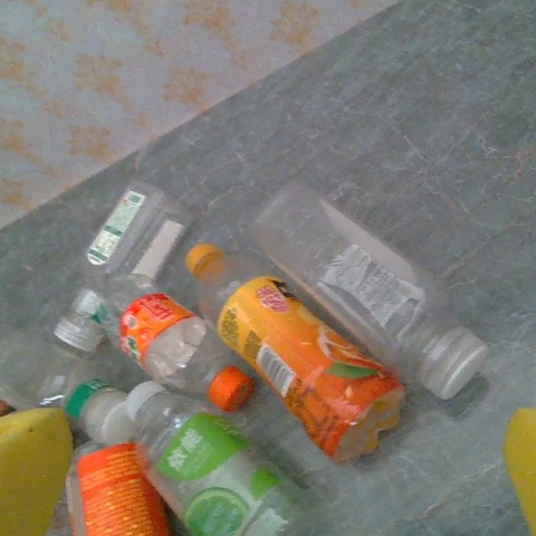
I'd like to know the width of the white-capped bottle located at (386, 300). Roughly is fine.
52 millimeters
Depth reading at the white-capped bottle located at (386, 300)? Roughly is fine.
234 millimeters
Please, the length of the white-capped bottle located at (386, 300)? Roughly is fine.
165 millimeters
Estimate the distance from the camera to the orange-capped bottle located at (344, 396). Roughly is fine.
244 millimeters
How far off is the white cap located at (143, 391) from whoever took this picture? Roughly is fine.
327 millimeters
